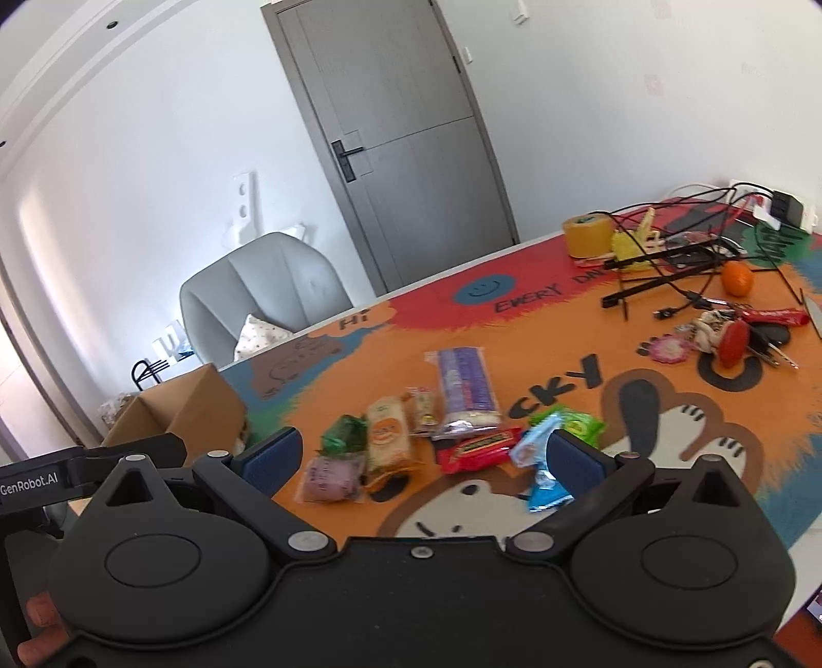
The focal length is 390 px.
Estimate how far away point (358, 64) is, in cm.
159.5
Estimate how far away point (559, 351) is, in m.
0.376
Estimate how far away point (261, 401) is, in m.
0.507
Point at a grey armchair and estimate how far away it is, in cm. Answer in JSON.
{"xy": [275, 279], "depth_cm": 106.1}
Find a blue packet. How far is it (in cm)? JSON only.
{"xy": [546, 493], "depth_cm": 23.1}
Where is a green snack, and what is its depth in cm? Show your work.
Location: (347, 437)
Edge pixels: (322, 436), (367, 436)
Size in pixels = 367 - 322 = 45 px
Real size ≈ 4.1 cm
Depth = focal length * real size / size in pixels = 390 * 4.1 / 45 = 35.5 cm
